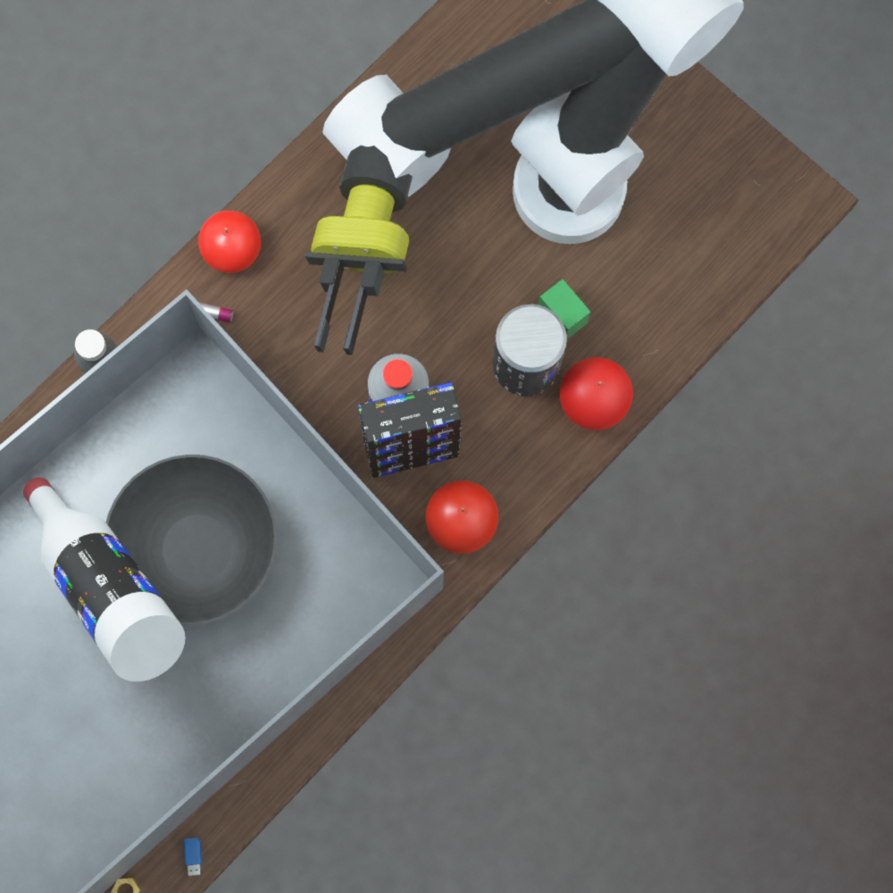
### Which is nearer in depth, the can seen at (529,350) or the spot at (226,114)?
The can seen at (529,350)

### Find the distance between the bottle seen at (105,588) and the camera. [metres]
1.76 m

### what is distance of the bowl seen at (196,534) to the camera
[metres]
1.97 m

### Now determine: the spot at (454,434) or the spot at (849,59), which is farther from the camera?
The spot at (849,59)

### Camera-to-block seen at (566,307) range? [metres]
1.99 m

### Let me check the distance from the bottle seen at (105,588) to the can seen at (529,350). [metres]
0.50 m

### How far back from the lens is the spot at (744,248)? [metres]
2.06 m

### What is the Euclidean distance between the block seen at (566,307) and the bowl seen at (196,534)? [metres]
0.47 m

